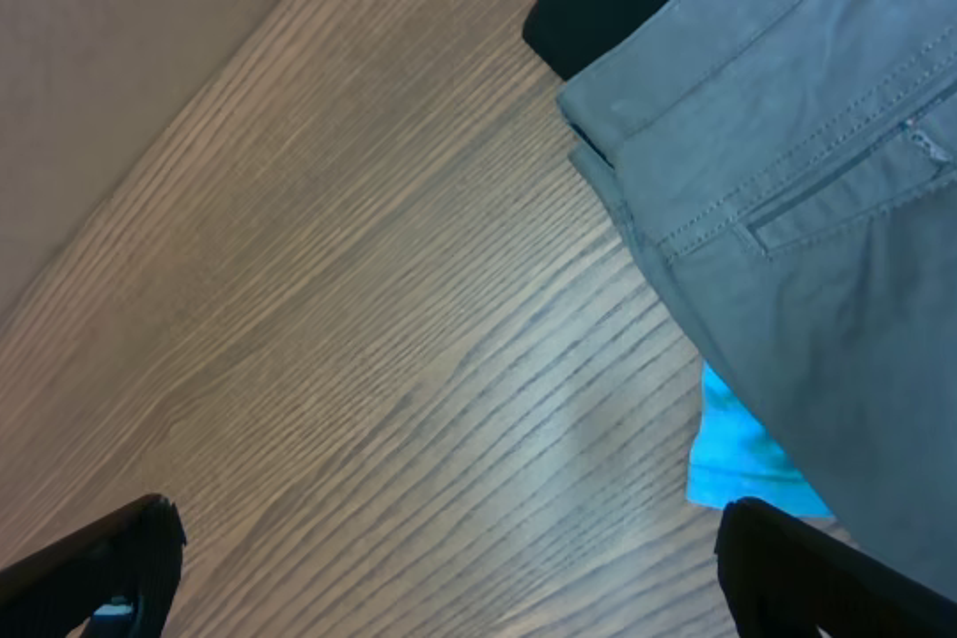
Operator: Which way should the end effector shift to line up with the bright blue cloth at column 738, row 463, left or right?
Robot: right
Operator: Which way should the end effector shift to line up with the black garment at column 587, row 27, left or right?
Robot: right
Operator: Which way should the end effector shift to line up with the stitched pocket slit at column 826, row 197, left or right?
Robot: right
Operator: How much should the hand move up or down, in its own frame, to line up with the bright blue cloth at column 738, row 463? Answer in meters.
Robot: down 0.089 m
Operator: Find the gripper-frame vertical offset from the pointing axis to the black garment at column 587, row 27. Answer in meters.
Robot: up 0.084 m
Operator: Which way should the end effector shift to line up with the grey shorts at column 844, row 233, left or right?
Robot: right
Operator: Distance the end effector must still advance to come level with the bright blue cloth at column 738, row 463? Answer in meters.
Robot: 0.128 m
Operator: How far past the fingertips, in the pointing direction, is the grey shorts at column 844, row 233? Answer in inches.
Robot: 5.6 in
